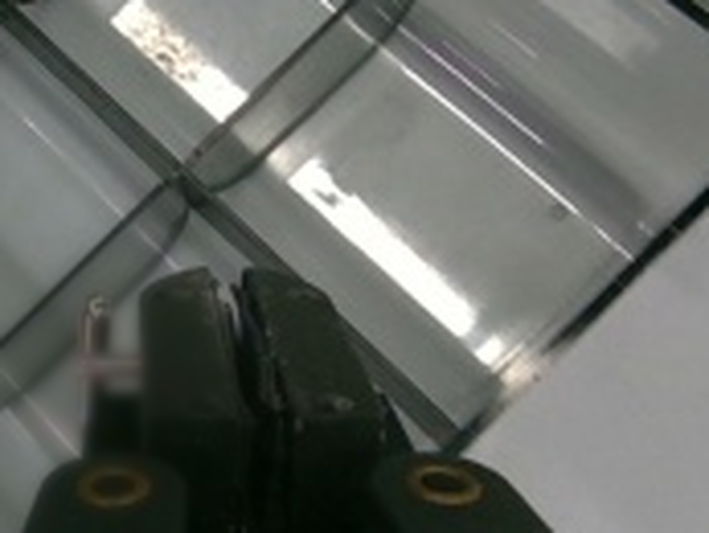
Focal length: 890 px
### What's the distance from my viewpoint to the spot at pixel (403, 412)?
16.0 cm.

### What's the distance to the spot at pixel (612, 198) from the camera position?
Roughly 17.1 cm.

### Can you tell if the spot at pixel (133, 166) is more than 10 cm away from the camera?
Yes.

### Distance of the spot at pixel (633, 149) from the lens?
Depth: 17.4 cm.

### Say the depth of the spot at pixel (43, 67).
Maybe 17.7 cm.

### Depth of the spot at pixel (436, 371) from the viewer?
Looks like 16.3 cm.

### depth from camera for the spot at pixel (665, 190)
17.2 cm, roughly.

